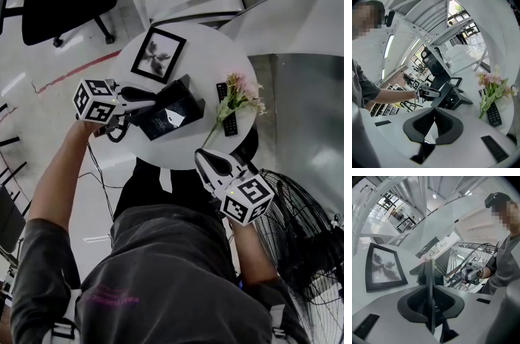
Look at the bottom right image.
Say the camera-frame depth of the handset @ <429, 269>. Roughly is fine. About 0.12 metres.
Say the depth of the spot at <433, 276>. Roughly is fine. About 0.11 metres.
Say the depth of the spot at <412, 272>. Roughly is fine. About 0.18 metres.
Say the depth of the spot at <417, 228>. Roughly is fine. About 0.42 metres.
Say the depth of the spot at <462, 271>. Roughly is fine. About 0.23 metres.
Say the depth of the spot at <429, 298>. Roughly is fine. About 0.09 metres.
